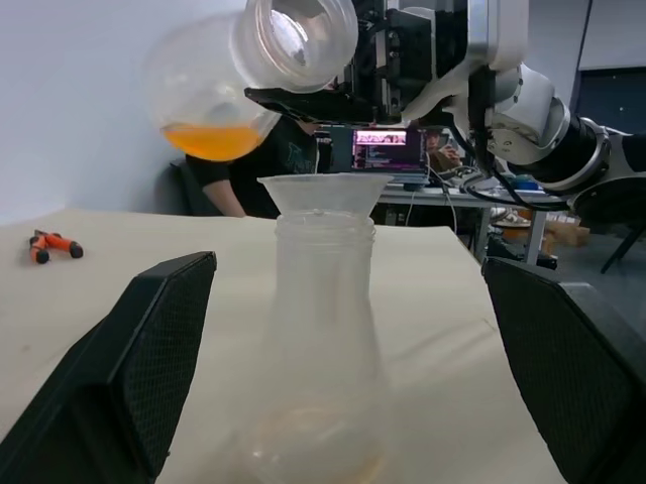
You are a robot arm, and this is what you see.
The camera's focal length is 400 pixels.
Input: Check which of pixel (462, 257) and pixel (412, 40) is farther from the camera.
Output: pixel (462, 257)
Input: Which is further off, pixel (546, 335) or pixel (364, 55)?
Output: pixel (364, 55)
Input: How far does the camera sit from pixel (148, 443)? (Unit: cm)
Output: roughly 7 cm
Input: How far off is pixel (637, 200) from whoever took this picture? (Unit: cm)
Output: roughly 33 cm
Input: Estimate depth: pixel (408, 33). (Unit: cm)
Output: roughly 22 cm
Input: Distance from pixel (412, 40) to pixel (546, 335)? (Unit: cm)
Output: roughly 20 cm
